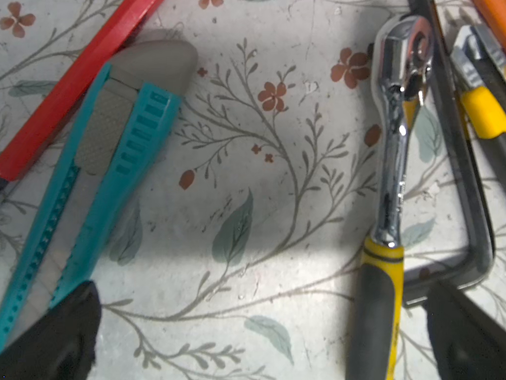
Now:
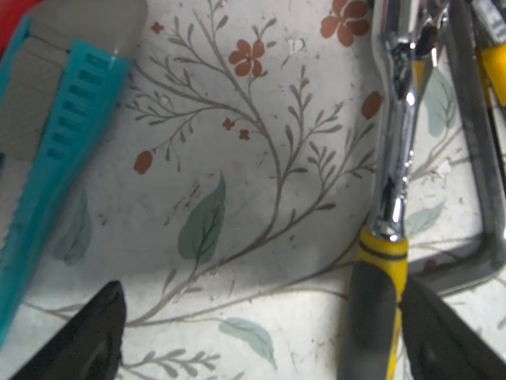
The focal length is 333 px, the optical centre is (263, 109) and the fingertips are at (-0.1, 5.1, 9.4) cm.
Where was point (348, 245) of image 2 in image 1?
[355, 253]
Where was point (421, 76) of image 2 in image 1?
[411, 113]
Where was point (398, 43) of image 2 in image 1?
[392, 86]
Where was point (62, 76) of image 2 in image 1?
[132, 108]
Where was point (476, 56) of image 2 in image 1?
[455, 97]
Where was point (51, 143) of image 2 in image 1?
[120, 160]
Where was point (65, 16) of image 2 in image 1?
[137, 63]
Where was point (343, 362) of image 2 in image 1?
[350, 359]
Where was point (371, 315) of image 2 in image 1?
[374, 315]
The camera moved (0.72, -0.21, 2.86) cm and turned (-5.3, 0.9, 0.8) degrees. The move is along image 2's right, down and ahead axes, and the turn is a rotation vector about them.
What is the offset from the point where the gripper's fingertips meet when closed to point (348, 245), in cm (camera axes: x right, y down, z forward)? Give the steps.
Same point in image 1: (355, 253)
Lens distortion: small, but non-square pixels can throw off triangulation
Depth by eye ≈ 12.3 cm
Right of the camera ≈ 3.2 cm
Down from the camera ≈ 4.7 cm
Offset = (right, down, depth) − fingertips = (3.2, 4.7, 12.3) − (-0.1, 5.1, 9.4) = (3.3, -0.4, 2.9) cm
Would the fingertips close on that exact spot? no
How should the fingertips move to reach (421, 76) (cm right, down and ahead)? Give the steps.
Same point in image 1: (411, 113)
Lens distortion: small
With the camera's turn undone = (411, 113) rotated by (5.3, -0.9, -0.8) degrees = (405, 80)
Disparity in x = 405 − 421 = -16 px
Pixels from centre = 405 − 263 = 142 px
Depth = (focal length × move right − pixels from centre × move ahead) / disparity = (333 × 0.72 − 142 × 2.86) / (-16) = (239.76 − 406.12) / (-16) = -166.36 / (-16) = 10.4 cm
Right of the camera = (x − centre x) × depth / focal length = (421 − 263) × 10.4 / 333 = 4.9 cm
Down from the camera = (y − centre y) × depth / focal length = (76 − 109) × 10.4 / 333 = -1.0 cm
Offset = (right, down, depth) − fingertips = (4.9, -1.0, 10.4) − (-0.1, 5.1, 9.4) = (5.0, -6.1, 1.0) cm
Would the fingertips close on that exact spot? no
